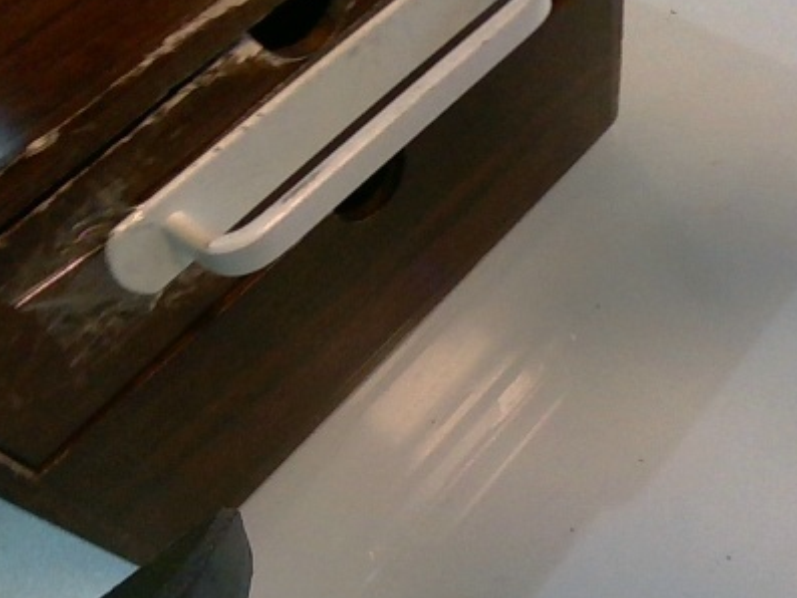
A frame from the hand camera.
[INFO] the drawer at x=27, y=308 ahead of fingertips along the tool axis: 13.0 centimeters
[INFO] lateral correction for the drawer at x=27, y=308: Left
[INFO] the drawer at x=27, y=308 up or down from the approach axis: Down
